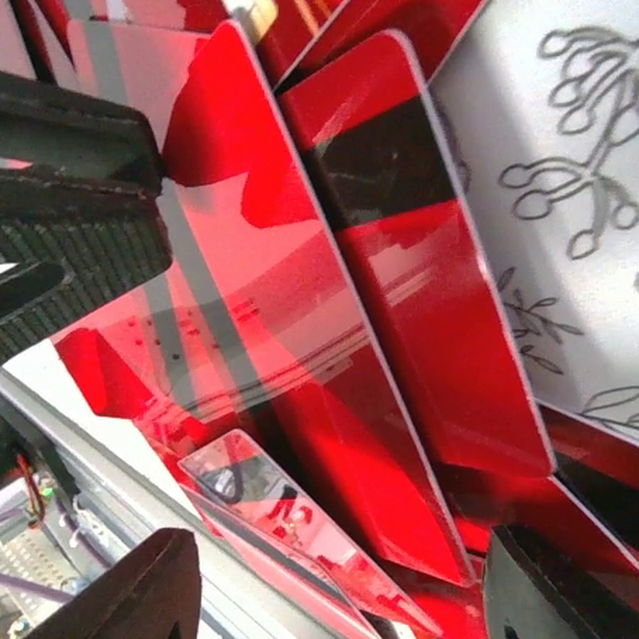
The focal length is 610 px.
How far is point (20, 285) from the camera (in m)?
0.09
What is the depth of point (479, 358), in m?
0.07
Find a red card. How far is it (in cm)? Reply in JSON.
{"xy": [358, 109], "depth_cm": 6.8}
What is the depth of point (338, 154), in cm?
7.3
